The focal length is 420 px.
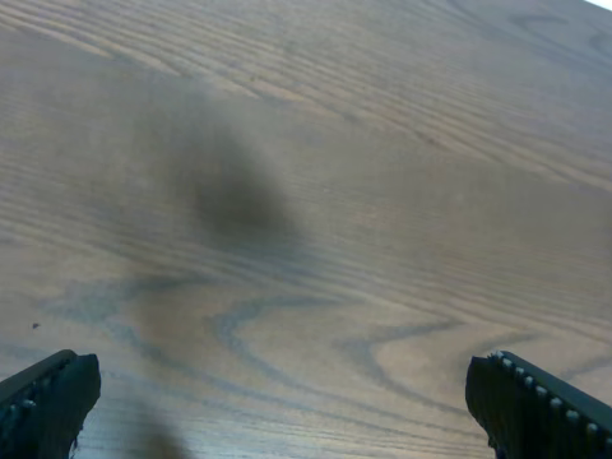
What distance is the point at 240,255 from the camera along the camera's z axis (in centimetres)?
32.6

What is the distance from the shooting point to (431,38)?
0.495 meters

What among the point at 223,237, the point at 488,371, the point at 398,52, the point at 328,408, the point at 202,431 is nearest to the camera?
the point at 488,371

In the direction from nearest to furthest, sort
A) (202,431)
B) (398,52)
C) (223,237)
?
(202,431) → (223,237) → (398,52)

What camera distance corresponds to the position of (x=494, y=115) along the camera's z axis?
18.94 inches

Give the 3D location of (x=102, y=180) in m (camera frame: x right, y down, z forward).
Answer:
(-0.158, -0.038, 0.312)

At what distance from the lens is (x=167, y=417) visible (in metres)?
0.269

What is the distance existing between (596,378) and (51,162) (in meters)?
0.505

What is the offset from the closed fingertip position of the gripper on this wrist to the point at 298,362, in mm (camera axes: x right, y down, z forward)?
(0, 66, 215)

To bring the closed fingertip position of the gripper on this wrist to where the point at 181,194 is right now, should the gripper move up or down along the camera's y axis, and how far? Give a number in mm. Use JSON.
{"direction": "up", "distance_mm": 62}

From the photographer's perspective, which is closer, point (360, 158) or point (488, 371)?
point (488, 371)

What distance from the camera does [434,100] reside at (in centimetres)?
45.9

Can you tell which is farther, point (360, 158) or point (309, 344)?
point (360, 158)

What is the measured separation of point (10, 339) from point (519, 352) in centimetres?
40.1

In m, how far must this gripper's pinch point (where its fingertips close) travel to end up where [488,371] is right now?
0.049

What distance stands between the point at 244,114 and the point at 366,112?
0.416 feet

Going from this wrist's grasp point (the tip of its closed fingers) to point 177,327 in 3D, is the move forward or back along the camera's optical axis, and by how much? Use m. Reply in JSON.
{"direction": "forward", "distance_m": 0.197}

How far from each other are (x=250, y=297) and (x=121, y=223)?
11.2cm

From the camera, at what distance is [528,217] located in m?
0.439

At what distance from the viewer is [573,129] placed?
51.7 centimetres

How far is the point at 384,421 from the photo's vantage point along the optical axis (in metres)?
0.315

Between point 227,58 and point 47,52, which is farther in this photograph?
point 227,58

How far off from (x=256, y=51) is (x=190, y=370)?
302 millimetres

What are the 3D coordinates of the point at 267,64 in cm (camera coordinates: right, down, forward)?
(-3.9, -16.2, 40.5)

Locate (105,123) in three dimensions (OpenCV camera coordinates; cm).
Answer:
(-16.5, -8.7, 33.0)

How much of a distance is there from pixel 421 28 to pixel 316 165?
24.9cm

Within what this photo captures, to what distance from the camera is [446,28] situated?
511 mm
